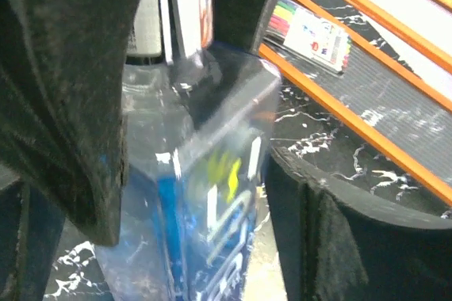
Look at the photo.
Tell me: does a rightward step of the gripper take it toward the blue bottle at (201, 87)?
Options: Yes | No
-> Yes
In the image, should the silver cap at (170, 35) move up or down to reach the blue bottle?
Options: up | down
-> down
